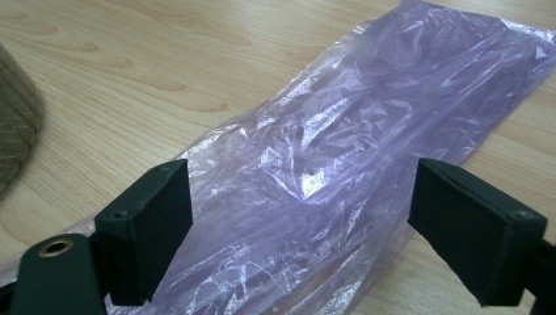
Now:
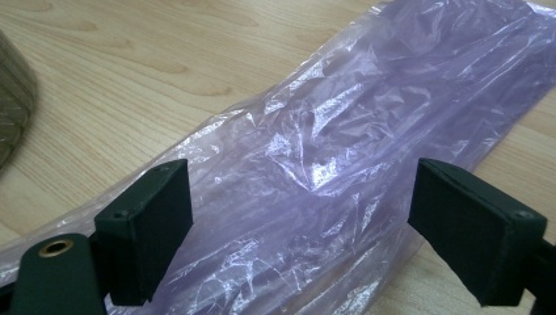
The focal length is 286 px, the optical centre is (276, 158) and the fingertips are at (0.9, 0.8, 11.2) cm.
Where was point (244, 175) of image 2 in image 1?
[238, 187]
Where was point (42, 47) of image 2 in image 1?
[47, 68]
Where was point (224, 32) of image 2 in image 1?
[219, 51]
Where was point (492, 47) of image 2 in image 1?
[469, 62]
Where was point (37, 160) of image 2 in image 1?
[44, 175]
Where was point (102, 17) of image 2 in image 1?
[104, 39]
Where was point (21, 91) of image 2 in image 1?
[28, 110]
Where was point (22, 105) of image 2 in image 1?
[30, 124]
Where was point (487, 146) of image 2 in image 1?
[464, 154]
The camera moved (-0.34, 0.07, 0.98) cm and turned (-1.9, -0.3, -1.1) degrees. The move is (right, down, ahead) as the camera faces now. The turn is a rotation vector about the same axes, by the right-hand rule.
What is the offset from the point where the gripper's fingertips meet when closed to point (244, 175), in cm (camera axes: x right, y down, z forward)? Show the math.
In image 1: (238, 187)
Lens distortion: small
With the camera's turn undone = (238, 187) rotated by (1.9, 0.3, 1.1) degrees = (239, 177)
Parallax in x = 239 - 244 = -5 px, too small to triangulate
Depth ≈ 12.9 cm
Right of the camera = (x - centre x) * depth / focal length = (244 - 276) * 12.9 / 286 = -1.4 cm
Down from the camera = (y - centre y) * depth / focal length = (175 - 158) * 12.9 / 286 = 0.8 cm
Offset = (right, down, depth) - fingertips = (-1.4, 0.8, 12.9) - (0.9, 0.8, 11.2) = (-2.3, 0.0, 1.7) cm
If I closed now, would that point be between the fingertips? no
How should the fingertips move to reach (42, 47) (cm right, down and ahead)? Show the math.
In image 1: (47, 68)
Lens distortion: small
With the camera's turn undone = (47, 68) rotated by (1.9, 0.3, 1.1) degrees = (49, 53)
Parallax in x = 49 - 42 = 7 px, too small to triangulate
Depth ≈ 18.6 cm
Right of the camera ≈ -15.4 cm
Down from the camera ≈ -7.3 cm
Offset = (right, down, depth) - fingertips = (-15.4, -7.3, 18.6) - (0.9, 0.8, 11.2) = (-16.3, -8.1, 7.4) cm
If I closed now, would that point be between the fingertips? no
